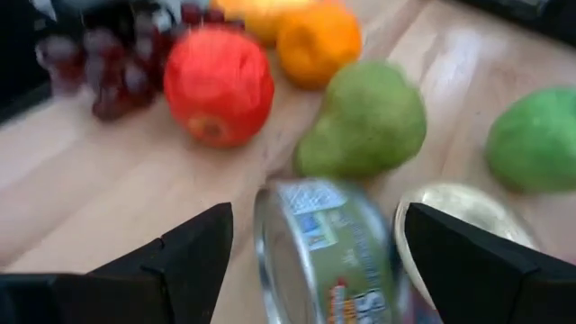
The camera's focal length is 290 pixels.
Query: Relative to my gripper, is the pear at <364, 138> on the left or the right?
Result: right
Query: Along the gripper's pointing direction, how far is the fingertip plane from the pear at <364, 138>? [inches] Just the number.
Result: 2.9
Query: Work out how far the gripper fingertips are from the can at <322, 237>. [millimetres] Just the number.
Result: 15
